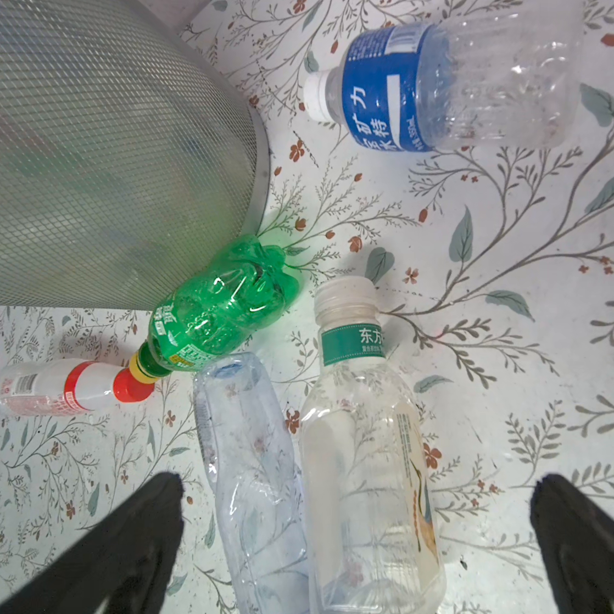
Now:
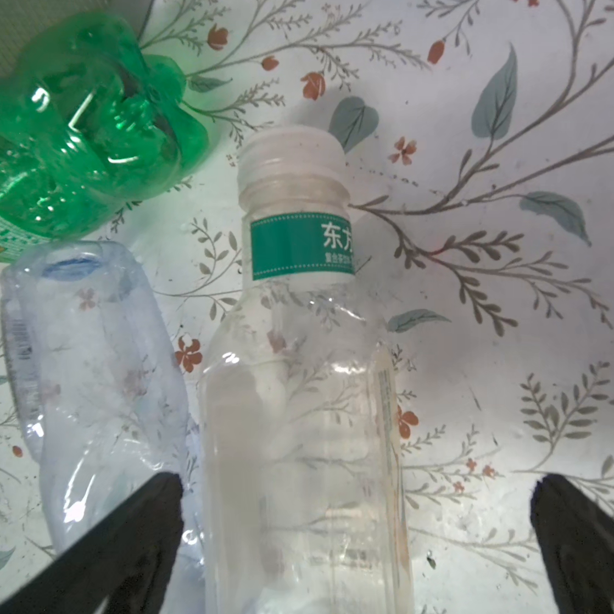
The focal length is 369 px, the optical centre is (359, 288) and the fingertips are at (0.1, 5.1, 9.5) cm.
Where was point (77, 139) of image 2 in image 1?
[234, 301]
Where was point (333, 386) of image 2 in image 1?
[383, 435]
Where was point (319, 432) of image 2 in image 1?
[377, 469]
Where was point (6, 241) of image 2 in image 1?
[195, 360]
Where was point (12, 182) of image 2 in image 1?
[199, 326]
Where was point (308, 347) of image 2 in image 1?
[365, 409]
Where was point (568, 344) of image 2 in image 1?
[532, 389]
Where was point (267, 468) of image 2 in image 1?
[346, 498]
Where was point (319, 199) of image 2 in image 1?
[361, 315]
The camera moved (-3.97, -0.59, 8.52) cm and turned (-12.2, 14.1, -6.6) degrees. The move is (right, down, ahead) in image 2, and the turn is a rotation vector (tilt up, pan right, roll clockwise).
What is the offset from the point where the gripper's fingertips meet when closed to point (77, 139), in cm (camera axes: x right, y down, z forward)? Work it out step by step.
Match in image 1: (234, 301)
Lens distortion: small, but non-square pixels can throw off triangulation
Estimated depth: about 13.6 cm
Right of the camera: about -10.4 cm
Down from the camera: about -5.1 cm
From the fingertips = (right, down, depth) - fingertips = (-10.4, -5.1, 13.6) - (0.1, 5.1, 9.5) = (-10.5, -10.2, 4.1) cm
Between the fingers? no
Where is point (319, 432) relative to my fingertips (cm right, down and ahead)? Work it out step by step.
Match in image 1: (377, 469)
Lens distortion: small, but non-square pixels can throw off triangulation
Estimated depth: about 10.7 cm
Right of the camera: about -1.2 cm
Down from the camera: about 3.9 cm
From the fingertips = (right, down, depth) - fingertips = (-1.2, 3.9, 10.7) - (0.1, 5.1, 9.5) = (-1.3, -1.2, 1.2) cm
Between the fingers? no
